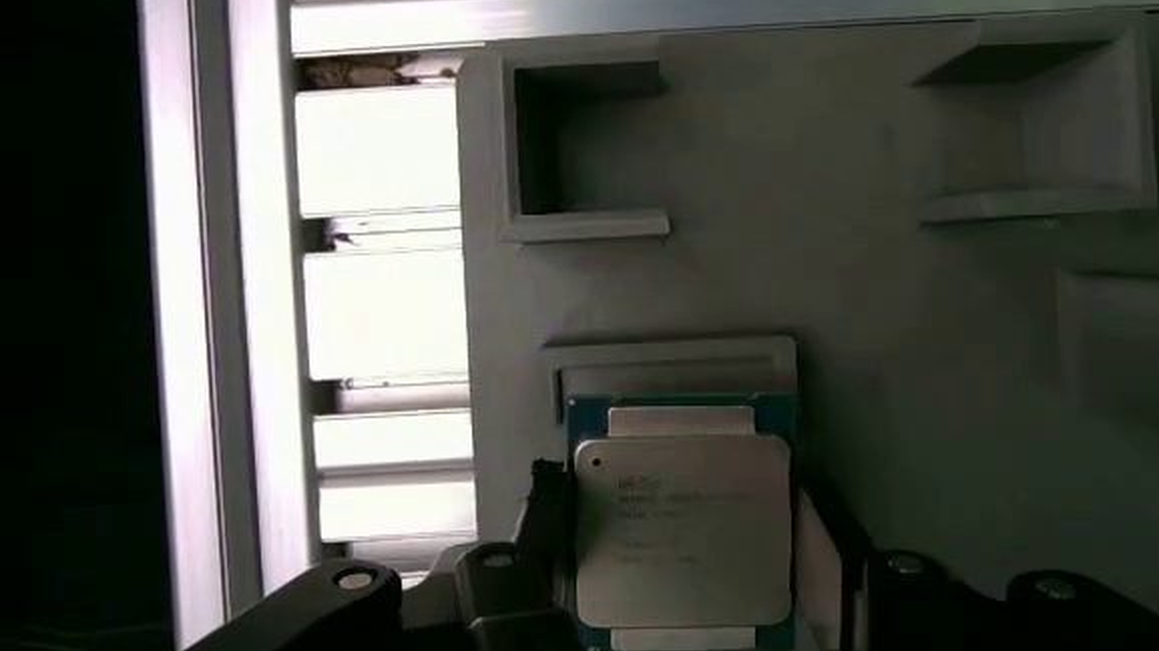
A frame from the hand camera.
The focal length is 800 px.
Not the length, the width: how wide is the shallow grey holder located at [1041, 105] (centimetres)? A rough figure will do. About 5 centimetres
